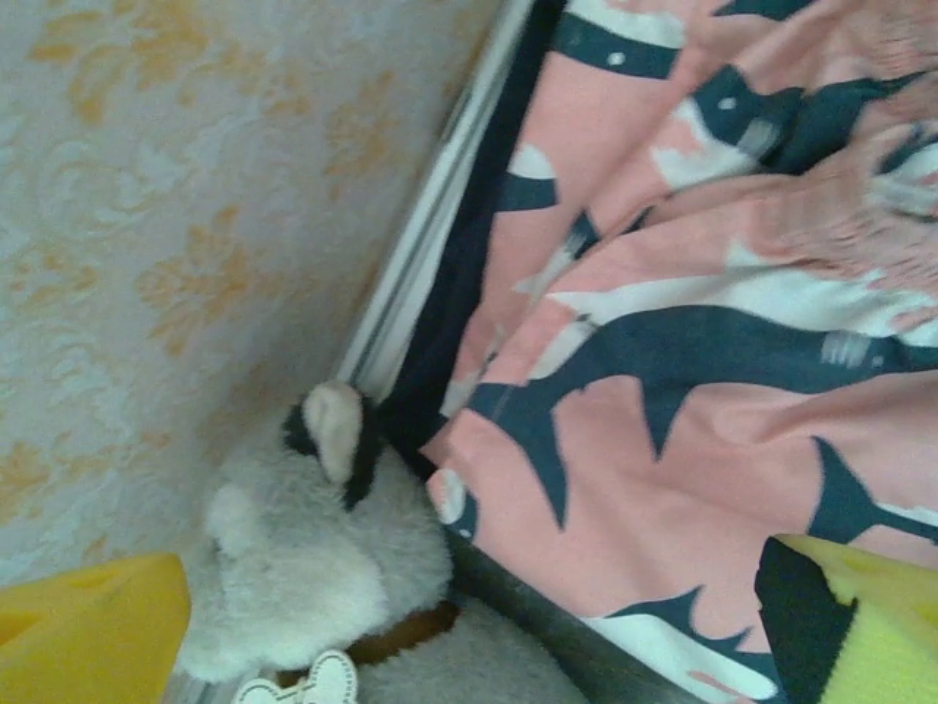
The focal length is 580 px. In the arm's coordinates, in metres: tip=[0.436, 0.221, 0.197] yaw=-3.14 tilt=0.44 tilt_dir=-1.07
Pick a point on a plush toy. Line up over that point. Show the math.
Plush toy: at (317, 543)
Going straight down, the gripper lands at: (541, 434)
Error right in the picture ≈ -0.081 m
Error up in the picture ≈ -0.041 m
Picture right, in the arm's axes = (cos(yaw), sin(yaw)) = (cos(-3.14), sin(-3.14)) = (-1.000, -0.002)
Picture up, in the arm's axes = (-sin(yaw), cos(yaw)) = (0.002, -1.000)
Move = error right * picture right + error up * picture up = -0.081 * (-1.000, -0.002) + (-0.041) * (0.002, -1.000) = (0.081, 0.041) m
Target = tip + move = (0.436, 0.221) + (0.081, 0.041) = (0.517, 0.262) m
Length of the move = sqrt(0.081^2 + 0.041^2) = 0.091 m
Lined up already (within 0.02 m)? 0.091 >= 0.02, so no
